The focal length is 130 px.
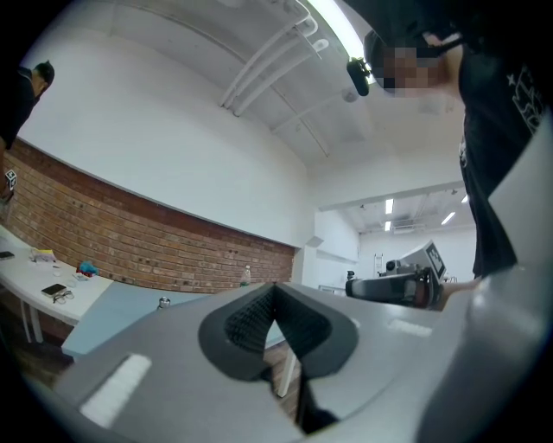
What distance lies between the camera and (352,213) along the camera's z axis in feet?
13.514

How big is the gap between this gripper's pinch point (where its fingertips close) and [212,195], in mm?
1151

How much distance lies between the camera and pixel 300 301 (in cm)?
7.8

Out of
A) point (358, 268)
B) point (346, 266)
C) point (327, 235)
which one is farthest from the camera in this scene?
point (358, 268)

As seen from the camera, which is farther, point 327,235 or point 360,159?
point 327,235

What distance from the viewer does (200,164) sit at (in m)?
1.011

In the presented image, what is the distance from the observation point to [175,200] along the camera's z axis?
0.851 meters

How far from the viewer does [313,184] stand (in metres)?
2.306

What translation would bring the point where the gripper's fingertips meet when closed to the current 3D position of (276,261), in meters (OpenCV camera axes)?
(0.012, 0.500, 1.633)

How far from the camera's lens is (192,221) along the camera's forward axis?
1.041m

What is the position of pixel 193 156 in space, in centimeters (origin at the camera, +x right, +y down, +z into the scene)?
(-70.7, -57.2, 97.2)

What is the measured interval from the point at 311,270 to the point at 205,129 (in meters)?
2.349

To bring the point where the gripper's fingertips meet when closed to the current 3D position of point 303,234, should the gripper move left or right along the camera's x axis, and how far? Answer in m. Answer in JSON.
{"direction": "right", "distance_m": 0.444}

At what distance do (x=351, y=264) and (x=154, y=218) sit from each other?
572.4 centimetres

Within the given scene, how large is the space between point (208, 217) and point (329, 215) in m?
2.693

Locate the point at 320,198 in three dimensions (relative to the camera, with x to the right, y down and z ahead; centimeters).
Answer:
(76.9, -38.5, 212.5)

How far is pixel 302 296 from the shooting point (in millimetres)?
85

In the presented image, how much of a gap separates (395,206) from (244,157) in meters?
4.644

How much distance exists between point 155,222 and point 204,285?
2.249ft

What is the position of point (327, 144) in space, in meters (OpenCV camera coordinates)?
(0.991, -1.463, 2.168)

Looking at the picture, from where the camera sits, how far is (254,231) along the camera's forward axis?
137.5 centimetres

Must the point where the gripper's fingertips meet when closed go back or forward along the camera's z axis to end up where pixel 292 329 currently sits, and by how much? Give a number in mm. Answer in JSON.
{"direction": "back", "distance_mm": 28}

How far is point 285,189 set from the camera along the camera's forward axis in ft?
6.177

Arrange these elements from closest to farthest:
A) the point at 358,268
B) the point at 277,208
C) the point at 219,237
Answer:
the point at 219,237, the point at 277,208, the point at 358,268

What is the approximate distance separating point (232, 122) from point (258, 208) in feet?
3.582

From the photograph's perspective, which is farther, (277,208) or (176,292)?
(277,208)

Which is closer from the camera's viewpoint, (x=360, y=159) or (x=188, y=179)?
(x=188, y=179)
